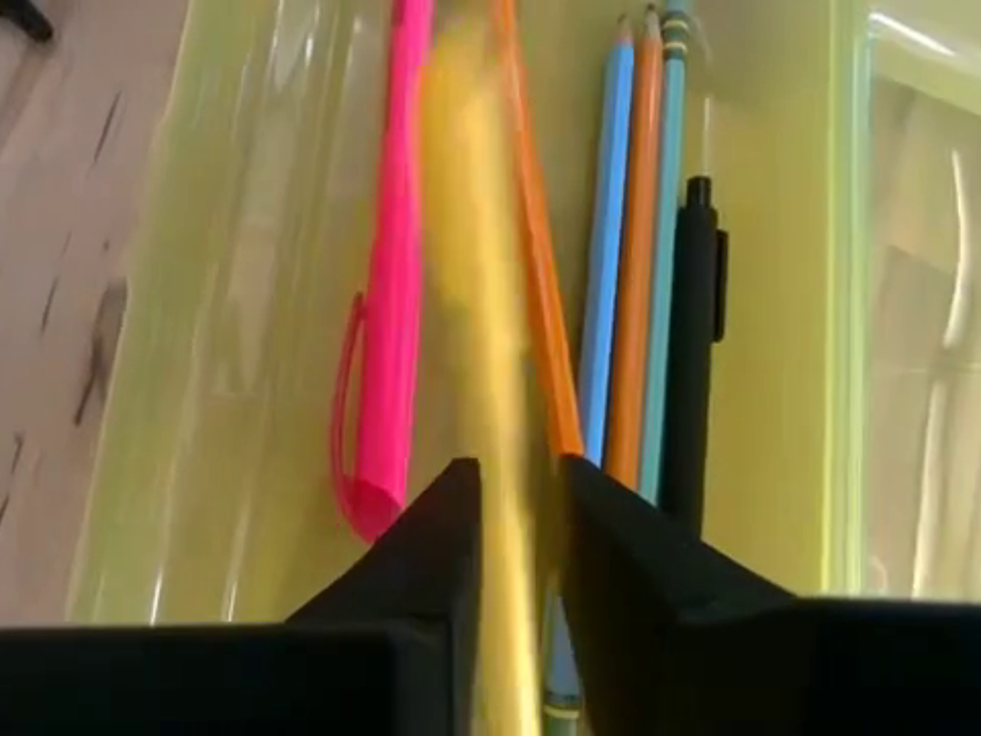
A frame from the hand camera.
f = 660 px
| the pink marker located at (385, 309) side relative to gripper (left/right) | left |
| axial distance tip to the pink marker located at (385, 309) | 3.5cm |
